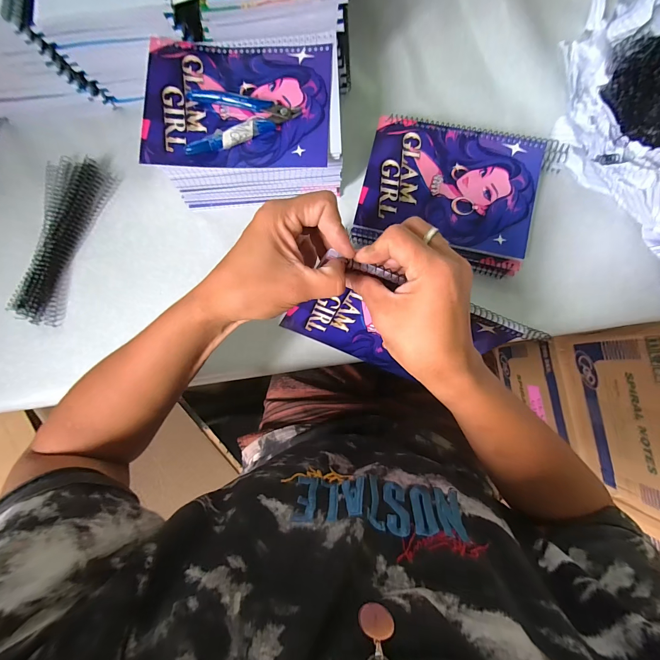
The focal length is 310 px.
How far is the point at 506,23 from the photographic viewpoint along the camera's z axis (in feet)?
1.403

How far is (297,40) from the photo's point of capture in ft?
1.130

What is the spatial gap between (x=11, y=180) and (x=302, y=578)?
59.9 centimetres

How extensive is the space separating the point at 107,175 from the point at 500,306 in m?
0.538

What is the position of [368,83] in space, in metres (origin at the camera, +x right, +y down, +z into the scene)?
(0.052, -0.334, 0.425)

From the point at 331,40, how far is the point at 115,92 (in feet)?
0.960

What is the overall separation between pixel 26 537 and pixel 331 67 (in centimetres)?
46.3

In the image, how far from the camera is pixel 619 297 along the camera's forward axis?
1.211 ft

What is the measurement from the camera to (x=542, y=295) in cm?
37.8

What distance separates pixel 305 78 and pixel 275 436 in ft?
1.464

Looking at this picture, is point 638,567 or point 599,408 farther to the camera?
point 599,408

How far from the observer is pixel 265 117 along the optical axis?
13.05 inches

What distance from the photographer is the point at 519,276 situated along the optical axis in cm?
37.6

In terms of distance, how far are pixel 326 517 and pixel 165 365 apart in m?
0.162

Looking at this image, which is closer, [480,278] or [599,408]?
[480,278]

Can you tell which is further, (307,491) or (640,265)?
(640,265)

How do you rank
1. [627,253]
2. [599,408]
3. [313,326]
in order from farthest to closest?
[599,408] > [627,253] > [313,326]

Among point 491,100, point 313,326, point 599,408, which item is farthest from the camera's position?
point 599,408

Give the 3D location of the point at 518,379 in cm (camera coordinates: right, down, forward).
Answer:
(51.6, 13.5, 85.8)

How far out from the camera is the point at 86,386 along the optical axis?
0.246 m

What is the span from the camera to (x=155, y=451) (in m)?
0.544

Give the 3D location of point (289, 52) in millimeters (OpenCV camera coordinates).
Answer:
(-45, -304, 343)

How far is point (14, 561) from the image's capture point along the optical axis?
0.162m
